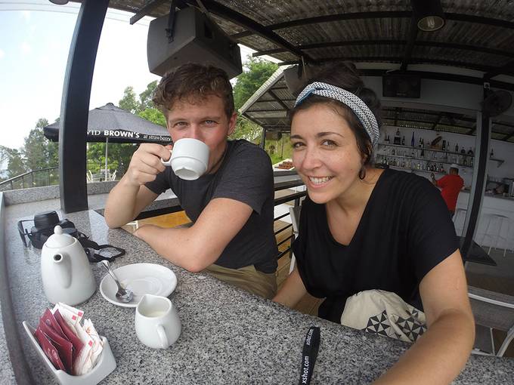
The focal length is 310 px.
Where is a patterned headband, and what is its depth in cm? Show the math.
Pixel: (345, 100)
Endpoints: (308, 84), (378, 125)
Apparent size = √((378 − 308)² + (125 − 84)²) = 81 px
True size ≈ 18.6 cm
Distance from the camera = focal length × true size / apparent size = 310 × 18.6 / 81 = 71.2 cm
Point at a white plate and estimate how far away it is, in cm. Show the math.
Pixel: (139, 282)
Endpoints: (100, 288), (176, 277)
Apparent size = √((176 − 100)² + (288 − 277)²) = 77 px
True size ≈ 16.2 cm
Distance from the camera = focal length × true size / apparent size = 310 × 16.2 / 77 = 65.2 cm
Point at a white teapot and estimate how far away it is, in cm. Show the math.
Pixel: (66, 269)
Endpoints: (55, 226), (75, 304)
Apparent size = √((75 − 55)² + (304 − 226)²) = 81 px
True size ≈ 14.3 cm
Distance from the camera = focal length × true size / apparent size = 310 × 14.3 / 81 = 54.7 cm
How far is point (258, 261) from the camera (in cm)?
100.6
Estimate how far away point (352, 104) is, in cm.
70.9
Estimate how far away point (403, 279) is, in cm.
78.1
